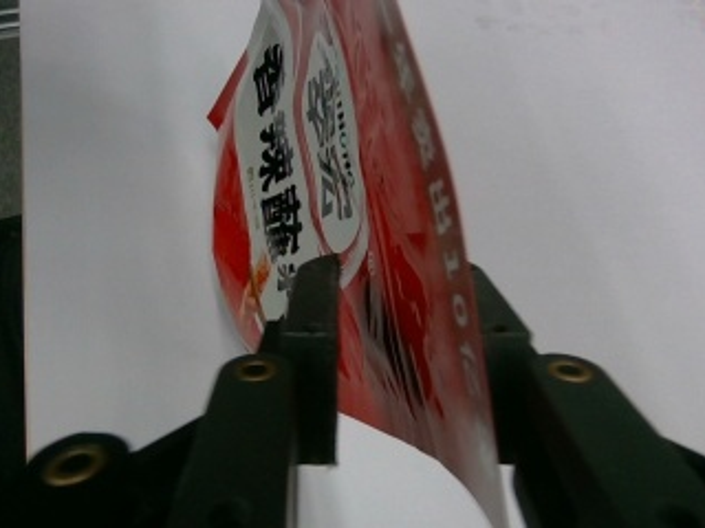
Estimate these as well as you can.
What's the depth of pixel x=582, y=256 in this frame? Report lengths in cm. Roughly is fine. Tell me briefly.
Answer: About 29 centimetres.
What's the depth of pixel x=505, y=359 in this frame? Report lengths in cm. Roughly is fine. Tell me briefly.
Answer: About 8 centimetres.
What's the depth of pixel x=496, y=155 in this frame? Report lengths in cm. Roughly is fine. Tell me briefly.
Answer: About 31 centimetres.
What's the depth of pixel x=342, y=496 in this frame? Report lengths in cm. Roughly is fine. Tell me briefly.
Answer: About 24 centimetres.
